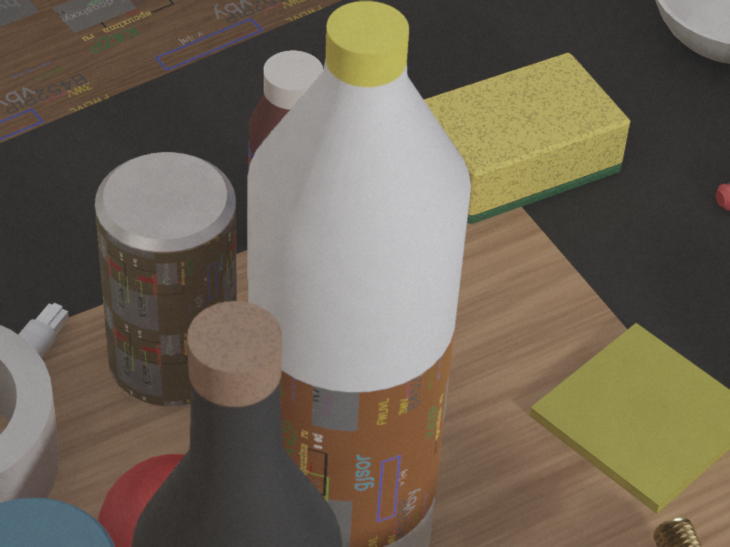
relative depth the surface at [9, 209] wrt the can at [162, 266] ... 17.2 centimeters
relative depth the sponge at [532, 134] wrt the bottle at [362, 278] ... 32.8 centimeters
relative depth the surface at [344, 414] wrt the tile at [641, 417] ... -17.7 centimeters
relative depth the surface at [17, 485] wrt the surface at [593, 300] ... -13.7 centimeters
